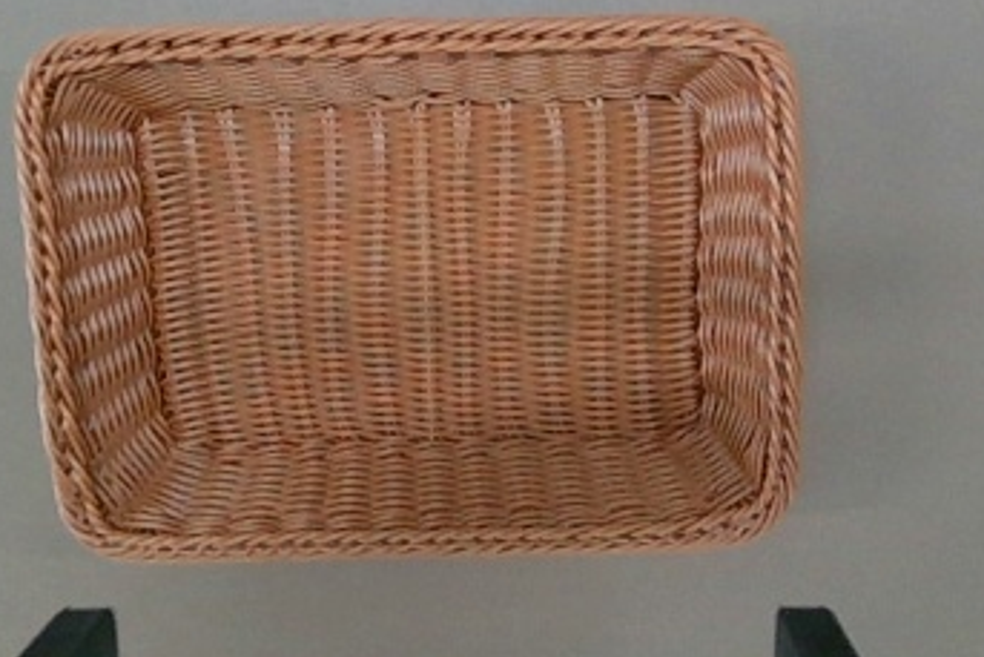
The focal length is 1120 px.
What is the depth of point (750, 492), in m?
0.512
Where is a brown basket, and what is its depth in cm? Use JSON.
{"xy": [391, 288], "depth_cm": 55.0}
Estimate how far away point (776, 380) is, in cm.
50.1
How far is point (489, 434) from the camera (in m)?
0.563
